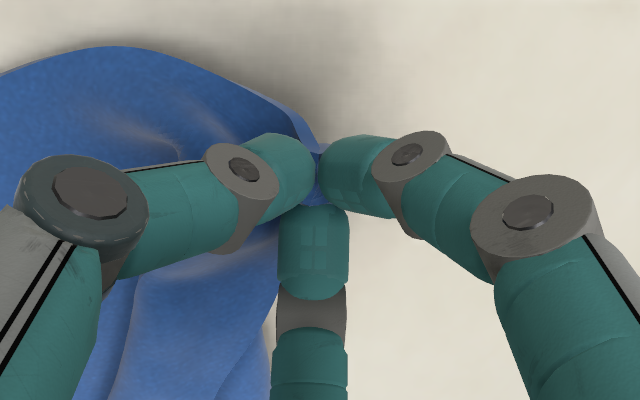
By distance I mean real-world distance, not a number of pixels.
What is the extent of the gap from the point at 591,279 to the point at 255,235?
0.368 feet

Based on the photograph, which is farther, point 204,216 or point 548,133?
point 548,133

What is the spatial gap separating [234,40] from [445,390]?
21.4 centimetres

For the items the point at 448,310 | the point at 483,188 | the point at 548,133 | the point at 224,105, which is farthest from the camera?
the point at 448,310

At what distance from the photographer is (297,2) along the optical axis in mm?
176

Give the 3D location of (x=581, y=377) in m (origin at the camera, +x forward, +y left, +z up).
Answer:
(0.072, -0.034, -0.023)

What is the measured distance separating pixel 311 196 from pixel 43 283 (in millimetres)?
91

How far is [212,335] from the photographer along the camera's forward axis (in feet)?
0.690

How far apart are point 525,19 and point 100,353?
206 millimetres

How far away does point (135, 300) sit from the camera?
200mm

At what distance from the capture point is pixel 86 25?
0.166 metres

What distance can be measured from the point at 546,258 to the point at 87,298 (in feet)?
0.235

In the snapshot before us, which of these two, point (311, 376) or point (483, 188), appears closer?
point (483, 188)

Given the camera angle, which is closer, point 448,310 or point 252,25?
point 252,25

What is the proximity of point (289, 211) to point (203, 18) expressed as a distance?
0.066 metres

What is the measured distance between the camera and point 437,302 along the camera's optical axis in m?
0.260

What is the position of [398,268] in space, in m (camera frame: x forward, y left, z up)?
(0.244, -0.034, -0.030)

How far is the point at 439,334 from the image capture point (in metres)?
0.272

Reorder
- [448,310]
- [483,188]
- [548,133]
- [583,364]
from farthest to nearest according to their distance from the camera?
[448,310] → [548,133] → [483,188] → [583,364]

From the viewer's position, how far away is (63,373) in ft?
0.248

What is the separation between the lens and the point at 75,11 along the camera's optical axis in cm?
16.3

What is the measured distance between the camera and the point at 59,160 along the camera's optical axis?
99mm

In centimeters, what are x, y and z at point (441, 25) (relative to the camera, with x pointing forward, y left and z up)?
(19.1, -4.2, 6.0)
